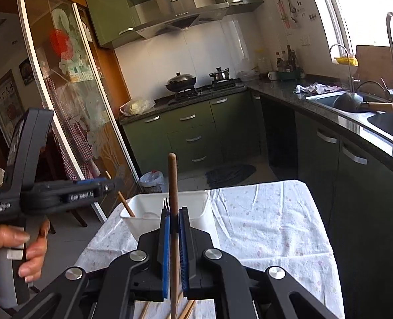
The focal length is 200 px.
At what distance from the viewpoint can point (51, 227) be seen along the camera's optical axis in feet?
5.677

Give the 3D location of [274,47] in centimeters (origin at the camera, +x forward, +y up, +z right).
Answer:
(185.6, 120.8, 87.5)

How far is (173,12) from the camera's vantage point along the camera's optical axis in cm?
166.1

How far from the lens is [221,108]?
6.104 ft

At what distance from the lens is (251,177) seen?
1.886 meters

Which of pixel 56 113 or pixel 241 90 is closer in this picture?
pixel 56 113

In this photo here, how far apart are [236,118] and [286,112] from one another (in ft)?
2.729

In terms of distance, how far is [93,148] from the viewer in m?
1.394

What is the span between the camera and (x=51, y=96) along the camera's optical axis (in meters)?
0.988

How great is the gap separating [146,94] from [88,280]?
245.8 centimetres

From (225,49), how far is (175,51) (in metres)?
0.573

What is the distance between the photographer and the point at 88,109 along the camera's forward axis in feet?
4.615

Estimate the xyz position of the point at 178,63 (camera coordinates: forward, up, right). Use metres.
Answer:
(2.175, 1.120, -0.181)

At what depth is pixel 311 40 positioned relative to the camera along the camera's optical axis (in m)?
1.265

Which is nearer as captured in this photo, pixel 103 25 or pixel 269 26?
pixel 103 25

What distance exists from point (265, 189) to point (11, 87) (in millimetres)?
3772

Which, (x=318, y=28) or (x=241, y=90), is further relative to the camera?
(x=241, y=90)
